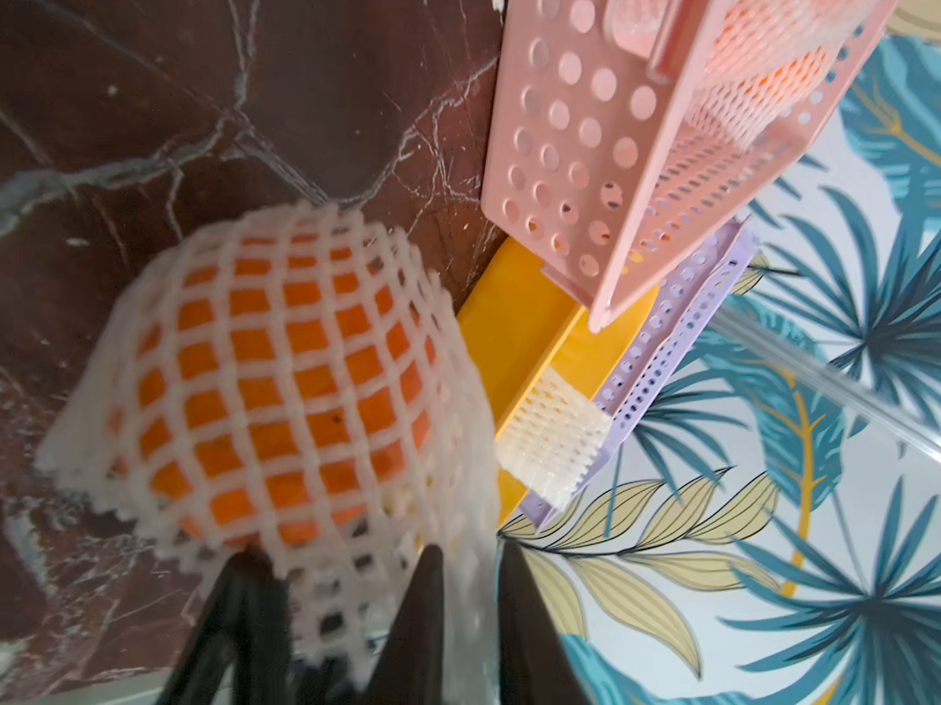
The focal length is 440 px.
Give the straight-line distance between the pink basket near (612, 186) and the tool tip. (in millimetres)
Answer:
121 mm
